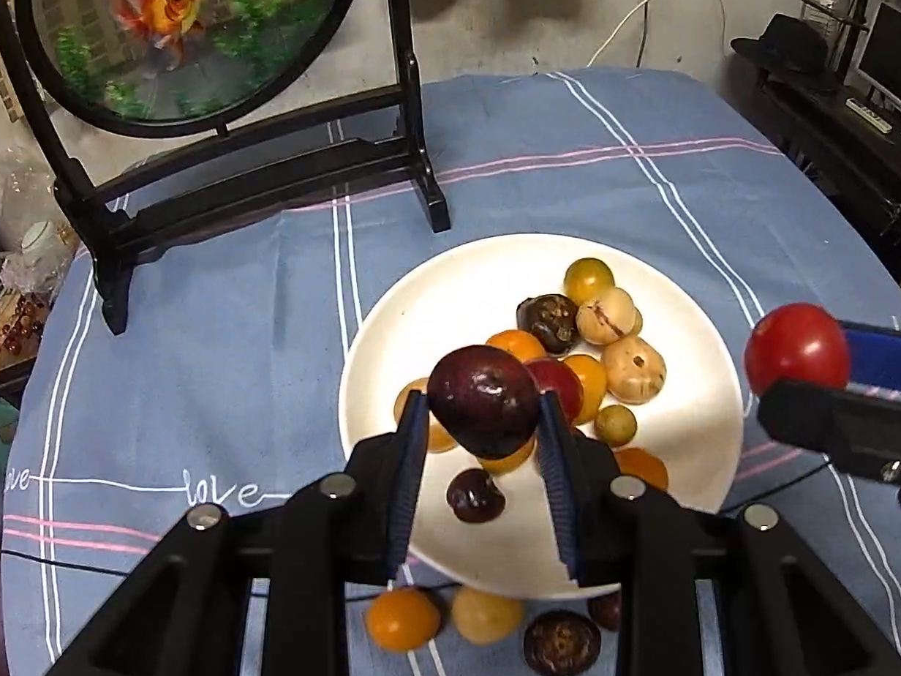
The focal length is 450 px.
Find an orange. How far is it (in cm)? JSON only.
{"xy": [636, 462], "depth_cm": 21.5}
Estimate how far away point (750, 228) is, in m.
0.37
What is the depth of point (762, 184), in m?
0.42
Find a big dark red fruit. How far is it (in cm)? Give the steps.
Location: (482, 392)
Edge pixels: (450, 353), (522, 444)
Size in the image = √((522 - 450)² + (444 - 353)²) = 116 px
Physical size ≈ 3.1 cm
Distance from the camera = focal length · physical size / size in the image = 450 · 3.1 / 116 = 12.0 cm
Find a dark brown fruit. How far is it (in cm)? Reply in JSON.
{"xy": [563, 643], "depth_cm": 17.5}
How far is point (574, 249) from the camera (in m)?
0.34
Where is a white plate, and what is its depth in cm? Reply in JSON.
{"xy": [462, 296], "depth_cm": 32.8}
